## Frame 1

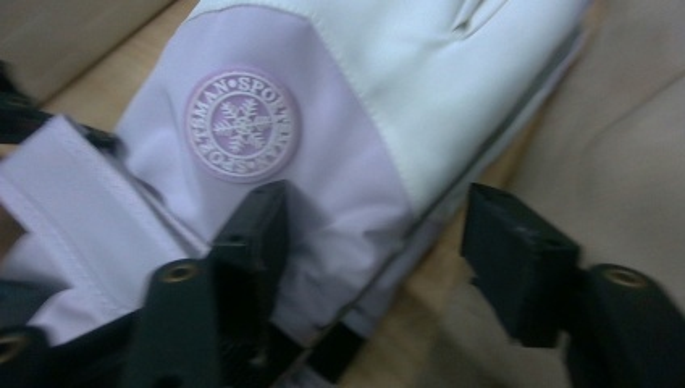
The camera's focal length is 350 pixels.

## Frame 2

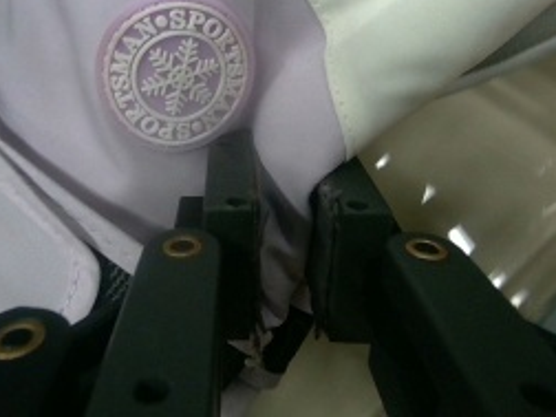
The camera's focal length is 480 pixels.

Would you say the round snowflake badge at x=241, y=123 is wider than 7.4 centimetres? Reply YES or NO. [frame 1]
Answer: NO.
